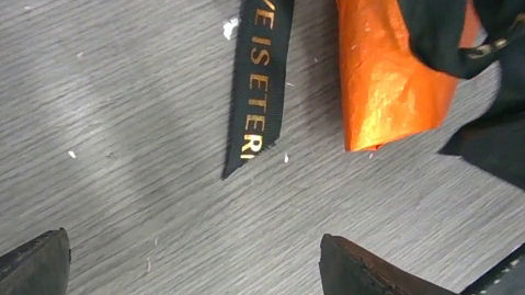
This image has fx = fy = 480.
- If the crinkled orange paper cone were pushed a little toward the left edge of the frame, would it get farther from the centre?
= no
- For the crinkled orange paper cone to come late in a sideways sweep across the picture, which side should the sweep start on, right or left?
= left
